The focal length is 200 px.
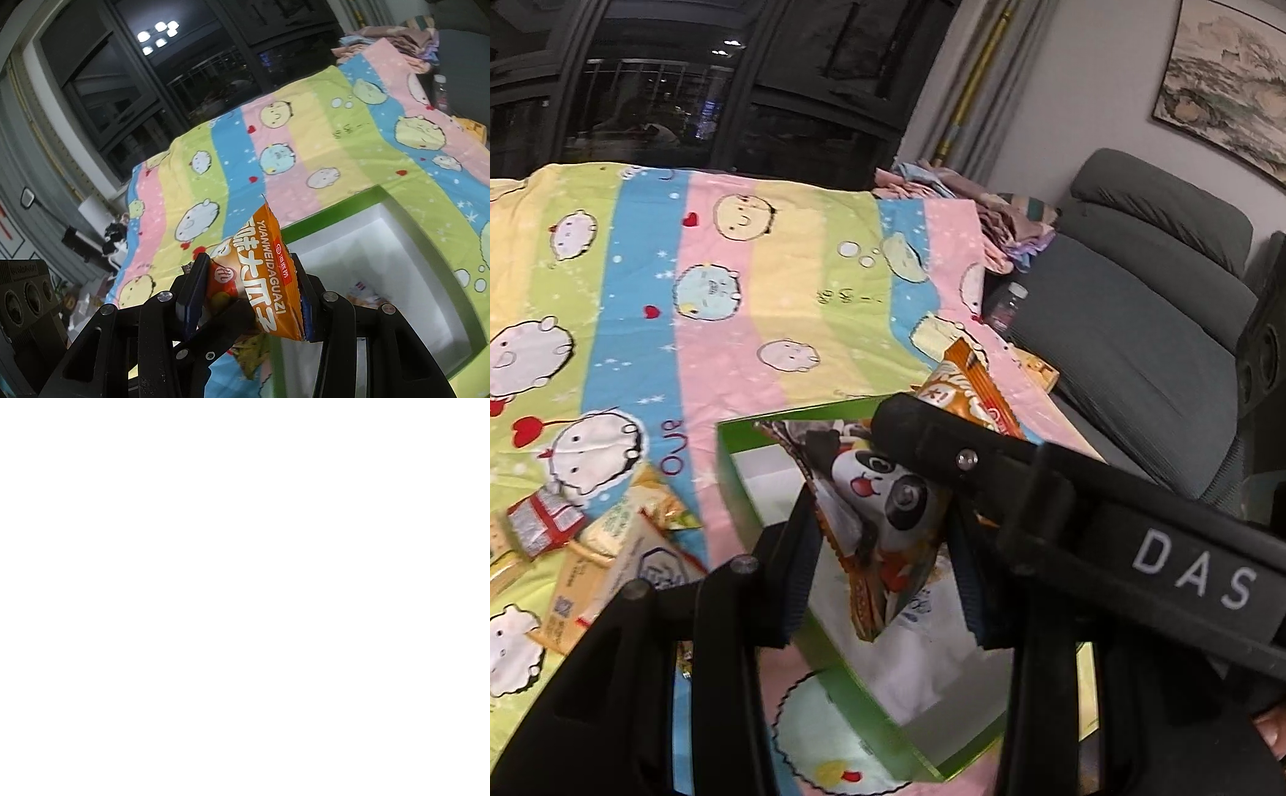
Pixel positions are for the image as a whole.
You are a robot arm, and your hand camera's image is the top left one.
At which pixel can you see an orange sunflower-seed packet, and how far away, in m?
(268, 277), 0.091 m

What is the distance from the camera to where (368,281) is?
0.731ft

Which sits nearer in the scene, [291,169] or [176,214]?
[291,169]

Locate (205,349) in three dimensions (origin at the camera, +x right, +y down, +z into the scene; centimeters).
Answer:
(-1.9, 7.2, 7.6)

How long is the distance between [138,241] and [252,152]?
0.507 metres

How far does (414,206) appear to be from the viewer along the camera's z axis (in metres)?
0.262

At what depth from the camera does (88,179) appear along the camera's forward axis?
119.3 centimetres

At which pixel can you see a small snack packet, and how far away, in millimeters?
(364,293), 179 millimeters

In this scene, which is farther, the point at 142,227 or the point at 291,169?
the point at 142,227

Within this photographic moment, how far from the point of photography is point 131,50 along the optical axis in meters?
0.856

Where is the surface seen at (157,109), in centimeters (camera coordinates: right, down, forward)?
(-55.6, -57.8, 112.2)

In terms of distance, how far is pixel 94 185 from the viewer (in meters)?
1.236

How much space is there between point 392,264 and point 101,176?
5.348ft

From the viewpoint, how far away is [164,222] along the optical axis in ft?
2.206

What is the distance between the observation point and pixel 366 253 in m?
0.257

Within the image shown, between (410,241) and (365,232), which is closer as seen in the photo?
(410,241)

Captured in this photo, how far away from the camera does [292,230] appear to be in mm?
293

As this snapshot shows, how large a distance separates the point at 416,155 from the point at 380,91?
9.23 inches

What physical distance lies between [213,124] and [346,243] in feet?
1.866
